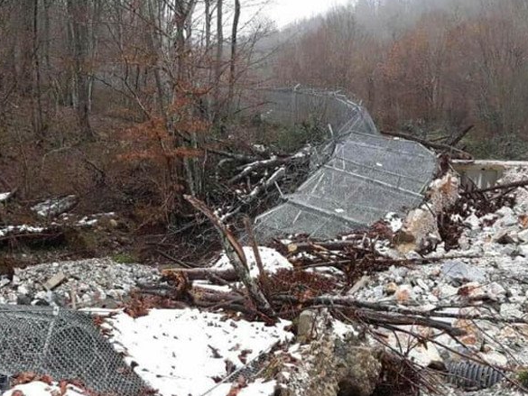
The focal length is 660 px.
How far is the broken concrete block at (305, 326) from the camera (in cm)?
551.2
